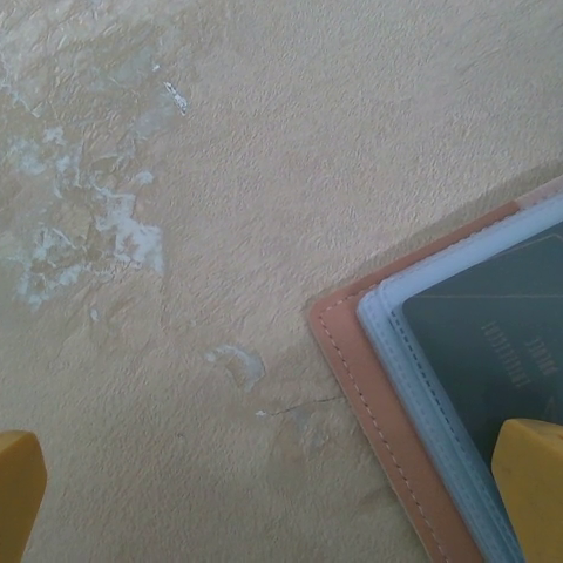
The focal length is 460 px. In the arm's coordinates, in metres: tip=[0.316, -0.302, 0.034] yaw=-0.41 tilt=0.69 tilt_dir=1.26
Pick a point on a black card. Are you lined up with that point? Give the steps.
Black card: pixel (529, 334)
Where the gripper would land, going straight down: (269, 436)
Error right in the picture ≈ 0.057 m
Error up in the picture ≈ 0.024 m
Picture right, in the arm's axes = (cos(yaw), sin(yaw)) = (cos(-0.41), sin(-0.41)) = (0.917, -0.399)
Picture up, in the arm's axes = (-sin(yaw), cos(yaw)) = (0.399, 0.917)
Move = error right · picture right + error up · picture up = 0.057 · (0.917, -0.399) + 0.024 · (0.399, 0.917) = (0.062, -0.001) m
Goal = tip + move = (0.316, -0.302) + (0.062, -0.001) = (0.378, -0.303) m
Distance to move = √(0.062² + (-0.001)²) = 0.062 m
Lined up (within 0.02 m)? 0.062 ≥ 0.02, so no
